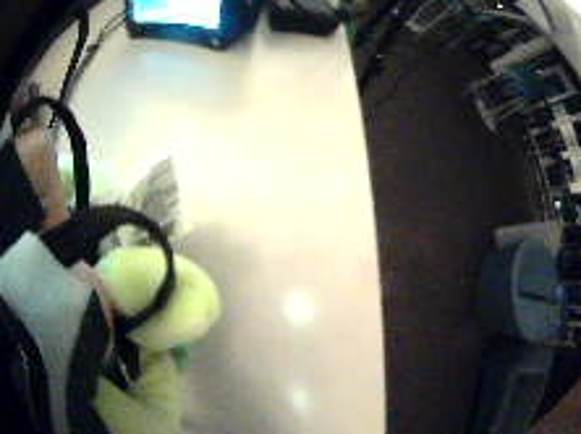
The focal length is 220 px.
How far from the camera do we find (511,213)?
2.249 ft

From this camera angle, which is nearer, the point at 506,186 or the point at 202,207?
the point at 202,207

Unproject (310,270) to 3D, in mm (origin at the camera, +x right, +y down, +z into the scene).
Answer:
(11, 32, 125)

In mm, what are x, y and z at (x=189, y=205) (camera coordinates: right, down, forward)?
(-65, -8, 128)

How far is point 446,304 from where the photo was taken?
58.9 centimetres

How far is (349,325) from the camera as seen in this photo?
11.8cm

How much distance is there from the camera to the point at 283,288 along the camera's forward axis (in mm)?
123

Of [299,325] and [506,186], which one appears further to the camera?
[506,186]

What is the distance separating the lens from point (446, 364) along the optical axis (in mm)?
542

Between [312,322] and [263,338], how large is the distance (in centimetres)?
3.2

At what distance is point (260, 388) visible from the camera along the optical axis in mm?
110

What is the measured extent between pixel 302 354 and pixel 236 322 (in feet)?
0.145

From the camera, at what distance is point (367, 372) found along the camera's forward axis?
0.112 metres

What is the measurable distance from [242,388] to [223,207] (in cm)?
11.9

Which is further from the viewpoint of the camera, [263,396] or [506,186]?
[506,186]

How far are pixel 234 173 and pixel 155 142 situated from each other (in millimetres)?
65

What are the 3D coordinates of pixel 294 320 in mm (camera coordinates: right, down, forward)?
(1, 62, 119)

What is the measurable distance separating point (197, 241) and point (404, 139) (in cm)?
86.4

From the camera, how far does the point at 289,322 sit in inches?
4.69

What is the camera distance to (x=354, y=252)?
12.8 cm
